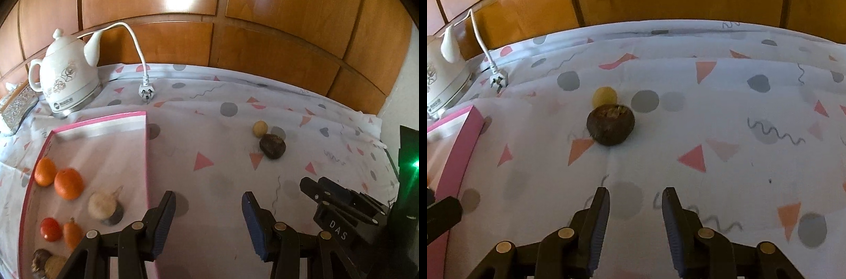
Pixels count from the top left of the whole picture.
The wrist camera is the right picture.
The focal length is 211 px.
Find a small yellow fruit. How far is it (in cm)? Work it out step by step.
Position in the image: (605, 96)
Edges: (592, 99), (617, 93)
Apparent size = √((617 − 592)² + (99 − 93)²) = 26 px
Actual size ≈ 2.6 cm
Depth = focal length × actual size / apparent size = 211 × 2.6 / 26 = 21.1 cm
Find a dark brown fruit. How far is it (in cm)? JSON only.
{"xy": [610, 126], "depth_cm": 18.1}
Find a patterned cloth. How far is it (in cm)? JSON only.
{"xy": [742, 138], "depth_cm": 17.7}
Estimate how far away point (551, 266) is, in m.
0.056
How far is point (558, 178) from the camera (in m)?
0.173
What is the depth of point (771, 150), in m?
0.163
